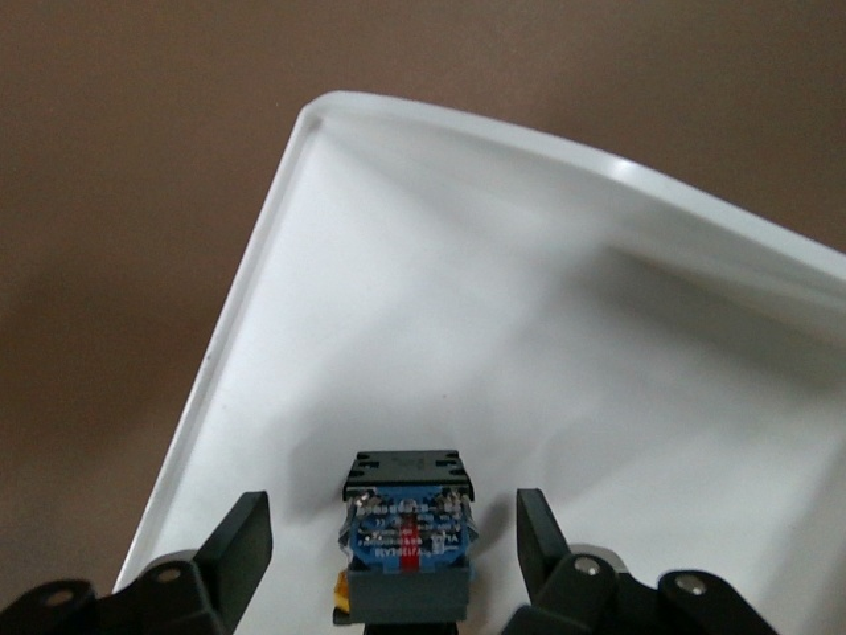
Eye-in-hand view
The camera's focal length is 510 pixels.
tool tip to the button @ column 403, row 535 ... 1.7 inches
